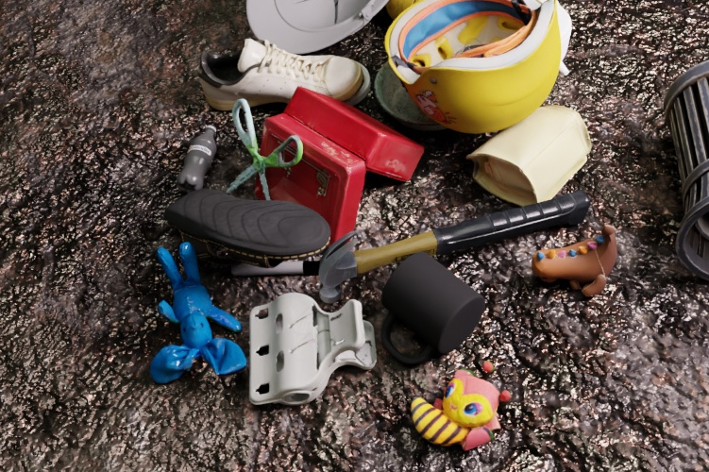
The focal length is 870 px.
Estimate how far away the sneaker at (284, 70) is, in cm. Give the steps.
Opposite edges: (199, 80), (368, 72)
Physical span across the line of sight ≈ 23.8 cm
Span in pixels = √((368 - 199)² + (80 - 72)²) = 169 px
Depth = focal length · physical span / span in pixels = 870 · 23.8 / 169 = 122.5 cm
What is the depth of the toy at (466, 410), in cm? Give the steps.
Opposite edges: (411, 401), (490, 440)
Physical span across the line of sight ≈ 9.2 cm
Span in pixels = √((490 - 411)² + (440 - 401)²) = 88 px
Depth = focal length · physical span / span in pixels = 870 · 9.2 / 88 = 91.0 cm
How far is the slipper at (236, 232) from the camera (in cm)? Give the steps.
Opposite edges: (164, 216), (329, 242)
Physical span across the line of sight ≈ 20.2 cm
Span in pixels = √((329 - 164)² + (242 - 216)²) = 167 px
Depth = focal length · physical span / span in pixels = 870 · 20.2 / 167 = 105.2 cm
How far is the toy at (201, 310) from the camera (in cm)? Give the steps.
Opposite edges: (181, 243), (180, 375)
Physical span across the line of sight ≈ 15.4 cm
Span in pixels = √((181 - 180)² + (375 - 243)²) = 132 px
Depth = focal length · physical span / span in pixels = 870 · 15.4 / 132 = 101.5 cm
